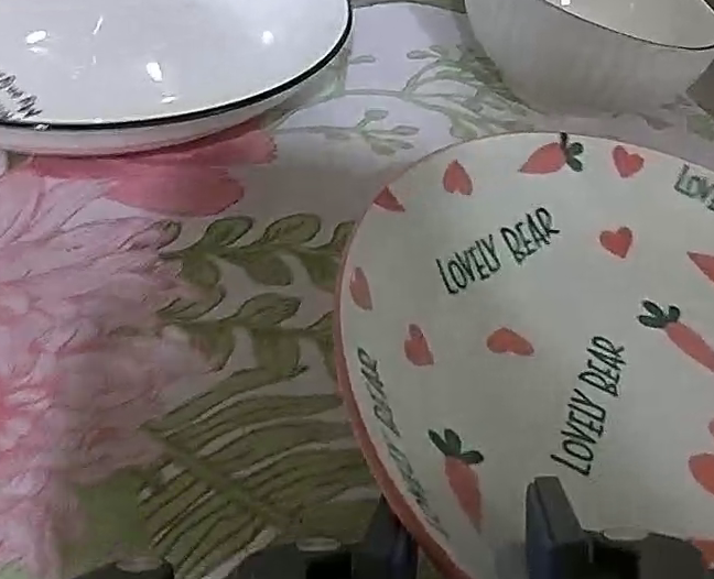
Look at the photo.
Say which is nearer to the lens: point (130, 40) or point (304, 244).
A) point (304, 244) B) point (130, 40)
-> A
Out of point (617, 219) and point (594, 498), which is closer in?
A) point (594, 498) B) point (617, 219)
-> A
What's the depth to point (672, 26)?
A) 23.7 in B) 8.3 in C) 14.0 in
-> C
